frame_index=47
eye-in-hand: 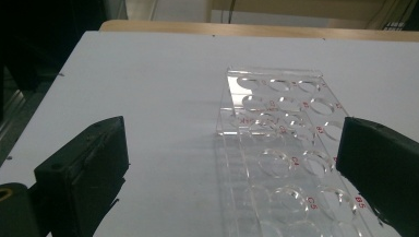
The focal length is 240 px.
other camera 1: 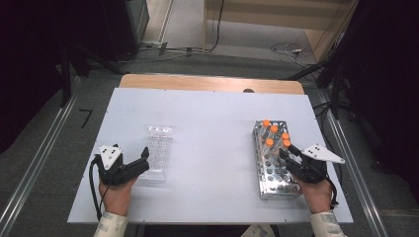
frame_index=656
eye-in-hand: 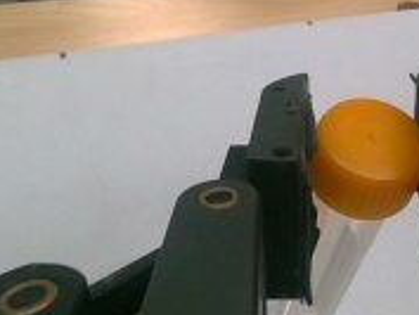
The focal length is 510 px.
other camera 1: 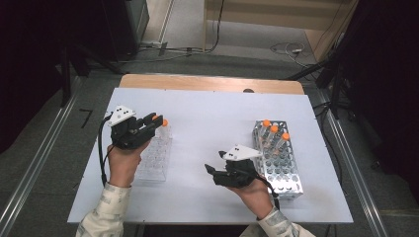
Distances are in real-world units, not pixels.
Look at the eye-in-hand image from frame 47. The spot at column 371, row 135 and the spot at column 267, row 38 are 35.2 centimeters apart.
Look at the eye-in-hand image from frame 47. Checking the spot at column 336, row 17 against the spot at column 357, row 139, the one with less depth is the spot at column 357, row 139.
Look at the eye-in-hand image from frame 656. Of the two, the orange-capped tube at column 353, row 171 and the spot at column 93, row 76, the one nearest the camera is the orange-capped tube at column 353, row 171.
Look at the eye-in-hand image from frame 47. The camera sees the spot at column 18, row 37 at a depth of 111.6 centimeters.
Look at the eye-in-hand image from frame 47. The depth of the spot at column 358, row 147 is 9.1 centimeters.
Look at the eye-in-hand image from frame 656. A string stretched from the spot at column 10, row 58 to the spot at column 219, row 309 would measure 38.5 centimeters.
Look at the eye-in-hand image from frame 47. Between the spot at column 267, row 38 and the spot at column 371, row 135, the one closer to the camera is the spot at column 371, row 135.
